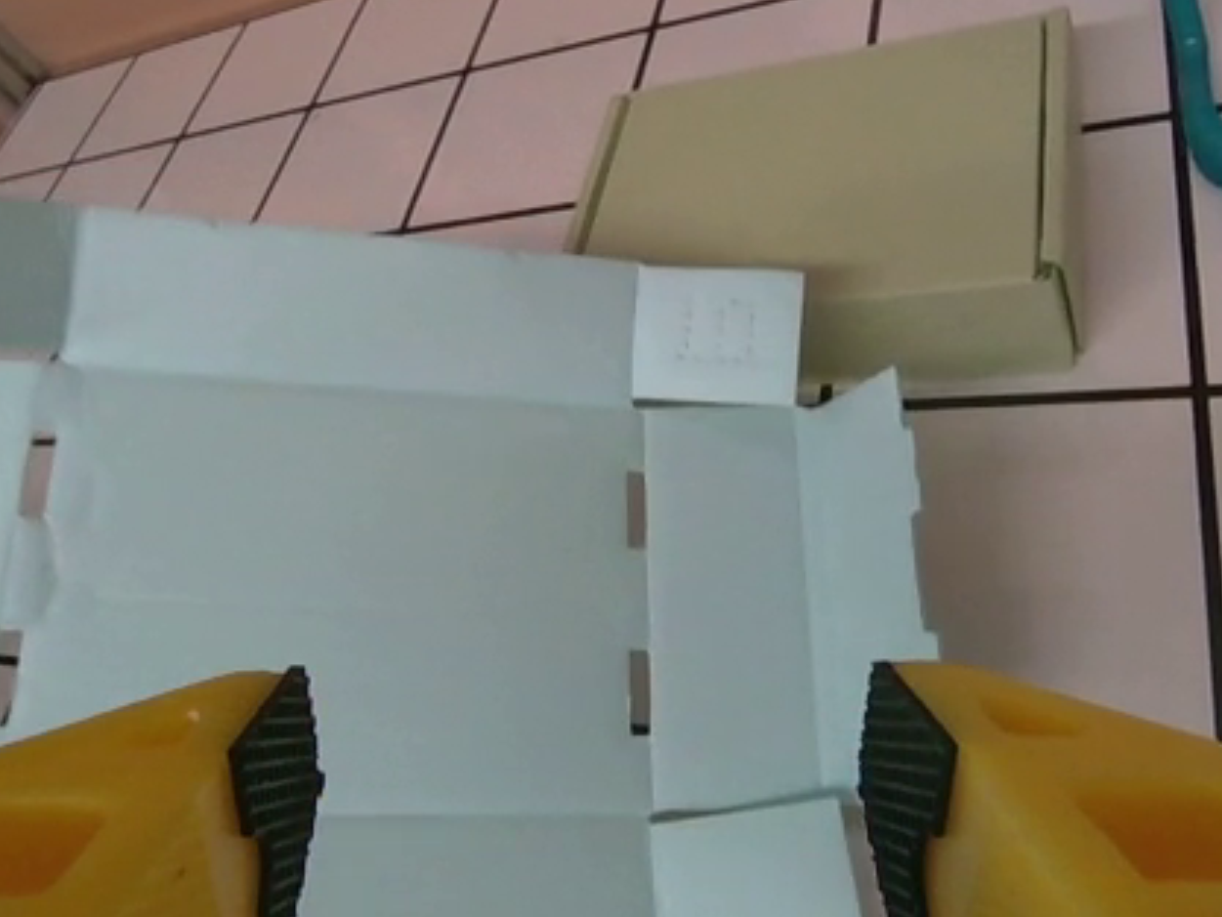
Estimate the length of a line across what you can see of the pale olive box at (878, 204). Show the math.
True size: about 15.3 cm
Edge pixels: (571, 229), (1071, 190)
Size in the image = sqrt((1071 - 571)^2 + (229 - 190)^2) = 502 px
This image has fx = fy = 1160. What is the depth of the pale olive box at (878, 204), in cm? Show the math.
Depth = focal length * true size / size in the image = 1160 * 15.3 / 502 = 35.4 cm
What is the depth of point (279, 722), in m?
0.085
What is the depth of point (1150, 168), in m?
0.342
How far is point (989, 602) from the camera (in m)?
0.288
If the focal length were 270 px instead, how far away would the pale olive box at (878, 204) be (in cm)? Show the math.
Depth = focal length * true size / size in the image = 270 * 15.3 / 502 = 8.2 cm
